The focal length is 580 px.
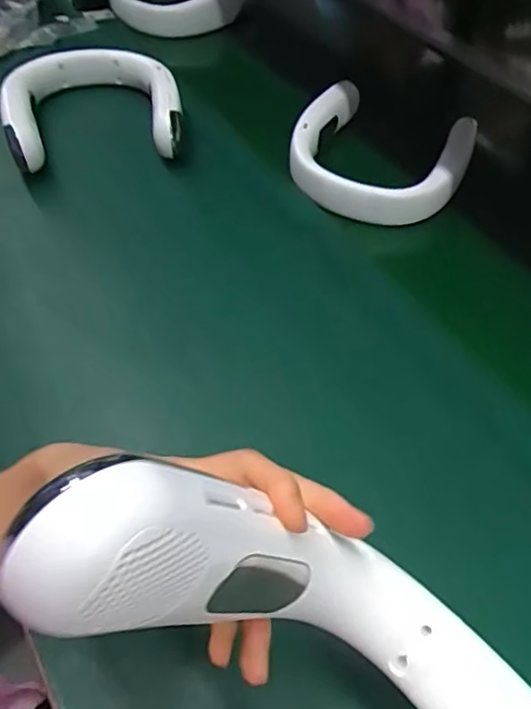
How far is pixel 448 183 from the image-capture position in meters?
0.605

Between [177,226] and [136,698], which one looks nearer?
[136,698]

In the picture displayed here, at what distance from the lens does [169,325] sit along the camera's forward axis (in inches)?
23.94

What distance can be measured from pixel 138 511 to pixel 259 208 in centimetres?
51.5

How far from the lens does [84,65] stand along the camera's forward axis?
71.4cm

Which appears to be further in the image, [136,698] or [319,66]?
[319,66]

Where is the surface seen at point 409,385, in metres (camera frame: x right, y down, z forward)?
(0.132, 0.027, 0.524)

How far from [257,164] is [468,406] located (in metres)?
0.341

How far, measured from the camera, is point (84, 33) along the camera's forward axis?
0.824m

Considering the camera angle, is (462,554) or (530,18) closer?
(462,554)

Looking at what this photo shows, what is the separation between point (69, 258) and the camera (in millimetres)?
605

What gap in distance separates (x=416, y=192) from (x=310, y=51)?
25.44 inches

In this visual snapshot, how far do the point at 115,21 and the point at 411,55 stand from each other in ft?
2.059

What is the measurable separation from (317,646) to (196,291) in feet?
1.215

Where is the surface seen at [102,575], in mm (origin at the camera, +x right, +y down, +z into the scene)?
(-41, 56, 152)

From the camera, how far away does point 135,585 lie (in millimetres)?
162

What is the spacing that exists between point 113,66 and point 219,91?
321 millimetres

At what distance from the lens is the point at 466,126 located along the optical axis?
0.642 m

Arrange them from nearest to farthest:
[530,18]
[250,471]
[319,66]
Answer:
[250,471]
[319,66]
[530,18]

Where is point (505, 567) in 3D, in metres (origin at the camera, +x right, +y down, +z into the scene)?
(0.185, 0.163, 0.443)

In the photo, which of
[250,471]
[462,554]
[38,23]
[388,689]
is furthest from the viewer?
[38,23]

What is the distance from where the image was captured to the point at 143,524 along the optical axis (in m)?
0.157

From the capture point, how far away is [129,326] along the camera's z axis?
1.989 ft
